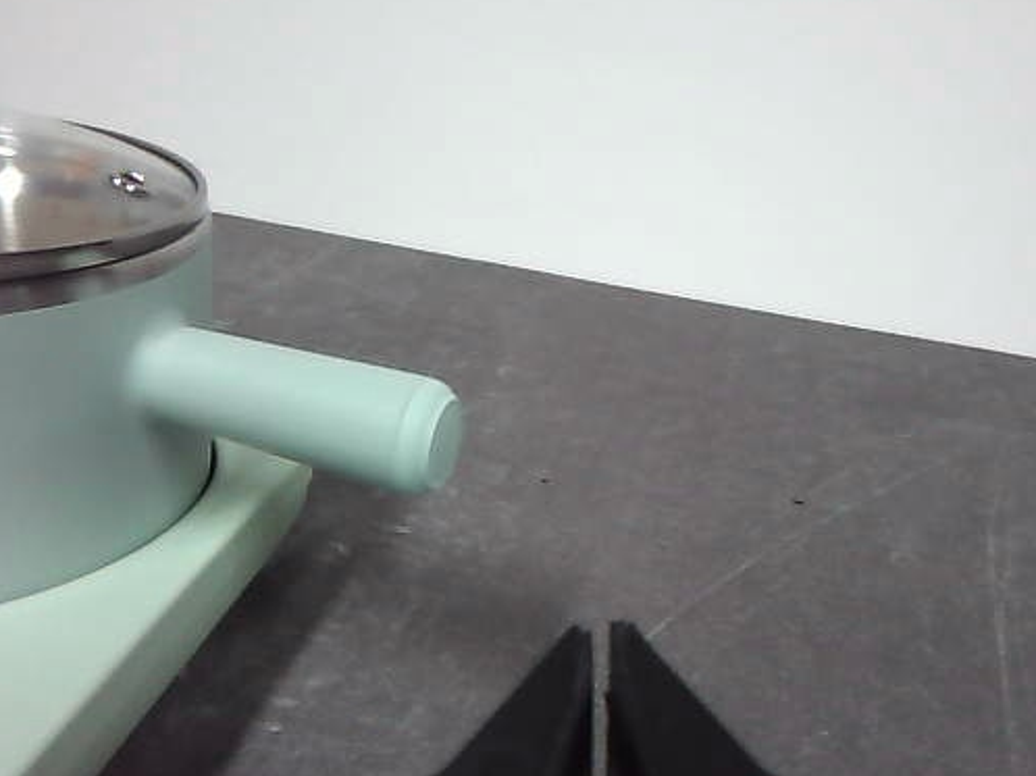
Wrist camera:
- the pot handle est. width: 2.8 cm
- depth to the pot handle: 23.7 cm
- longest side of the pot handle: 8.7 cm
